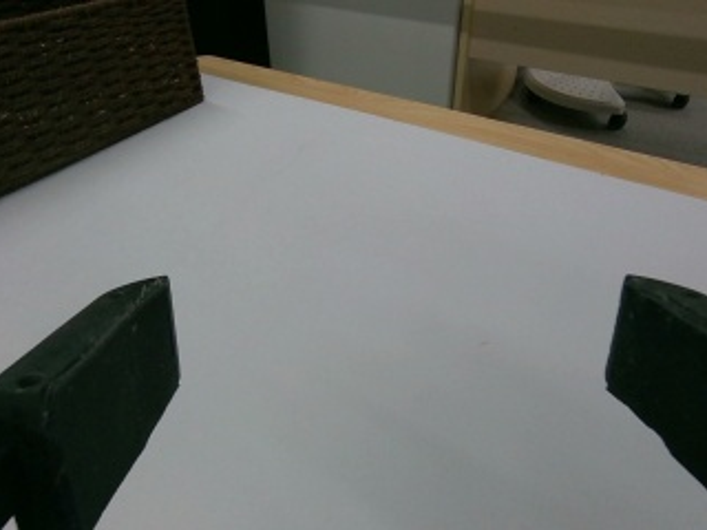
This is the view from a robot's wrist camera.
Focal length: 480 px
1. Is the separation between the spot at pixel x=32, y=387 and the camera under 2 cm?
no
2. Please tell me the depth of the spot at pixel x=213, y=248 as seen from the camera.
34.5 cm
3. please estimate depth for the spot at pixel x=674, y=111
180.3 cm
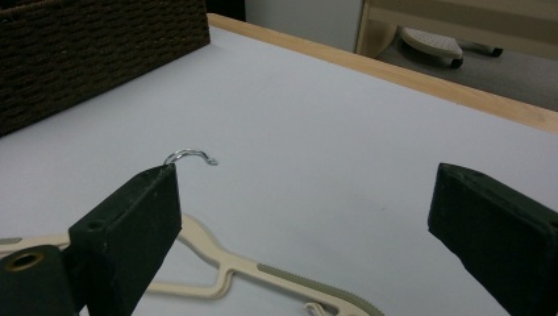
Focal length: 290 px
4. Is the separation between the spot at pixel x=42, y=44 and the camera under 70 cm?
yes
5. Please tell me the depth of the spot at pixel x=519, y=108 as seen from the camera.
40.3 cm
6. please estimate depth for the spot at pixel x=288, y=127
35.3 cm
